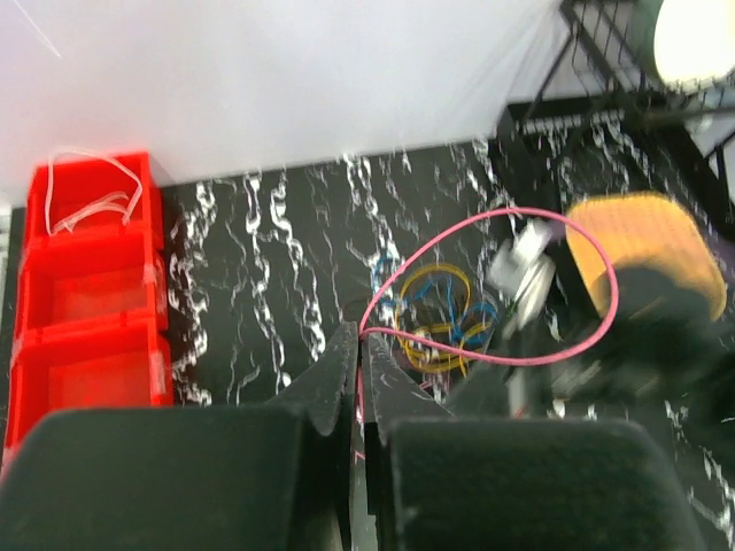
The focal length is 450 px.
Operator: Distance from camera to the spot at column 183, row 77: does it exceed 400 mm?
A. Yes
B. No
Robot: A
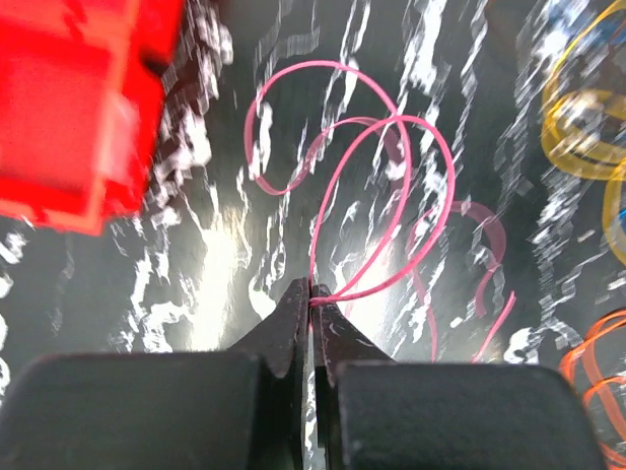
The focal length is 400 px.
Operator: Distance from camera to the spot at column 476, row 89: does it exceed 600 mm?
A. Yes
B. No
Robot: B
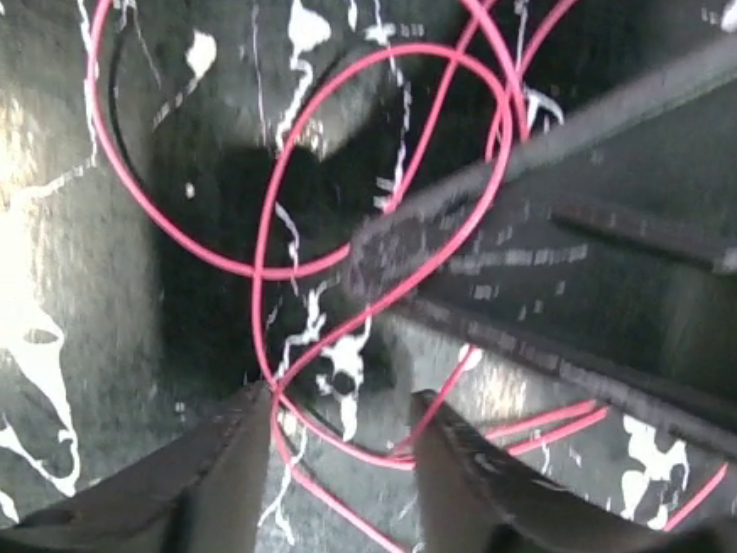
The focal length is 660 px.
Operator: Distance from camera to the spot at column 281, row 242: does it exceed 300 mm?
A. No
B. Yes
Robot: A
